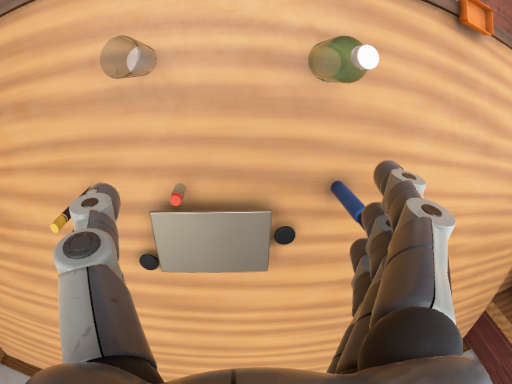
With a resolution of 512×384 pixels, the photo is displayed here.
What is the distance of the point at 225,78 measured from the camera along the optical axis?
0.352m

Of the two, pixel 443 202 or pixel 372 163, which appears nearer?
pixel 372 163

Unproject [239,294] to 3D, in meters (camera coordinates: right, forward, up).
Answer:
(-0.036, 0.533, -0.223)

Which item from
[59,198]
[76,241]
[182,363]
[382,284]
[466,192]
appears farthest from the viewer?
[182,363]

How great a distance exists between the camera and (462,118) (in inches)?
15.97

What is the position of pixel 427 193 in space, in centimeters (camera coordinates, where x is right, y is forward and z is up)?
(36.8, 47.2, -0.3)

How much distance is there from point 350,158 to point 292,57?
19.5 cm

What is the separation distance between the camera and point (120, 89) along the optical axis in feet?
1.115

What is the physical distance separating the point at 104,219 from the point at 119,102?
312 mm

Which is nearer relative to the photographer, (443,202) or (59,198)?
(59,198)

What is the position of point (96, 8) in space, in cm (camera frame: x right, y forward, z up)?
(-24.9, 27.7, 28.6)

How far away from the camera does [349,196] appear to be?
1.246 ft

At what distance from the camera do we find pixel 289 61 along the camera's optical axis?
1.145ft

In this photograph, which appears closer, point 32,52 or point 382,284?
point 382,284

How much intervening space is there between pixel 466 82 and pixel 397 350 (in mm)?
584

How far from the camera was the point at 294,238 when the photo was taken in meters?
0.462

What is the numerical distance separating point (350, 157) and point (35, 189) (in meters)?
0.609

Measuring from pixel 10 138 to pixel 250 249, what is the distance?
52.5 centimetres

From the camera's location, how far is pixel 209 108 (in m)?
0.369

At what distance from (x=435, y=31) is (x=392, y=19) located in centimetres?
10.3

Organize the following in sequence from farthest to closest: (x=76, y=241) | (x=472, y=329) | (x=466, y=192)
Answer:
1. (x=472, y=329)
2. (x=466, y=192)
3. (x=76, y=241)

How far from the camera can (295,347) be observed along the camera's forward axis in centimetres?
65.3

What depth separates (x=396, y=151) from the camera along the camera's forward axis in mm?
425
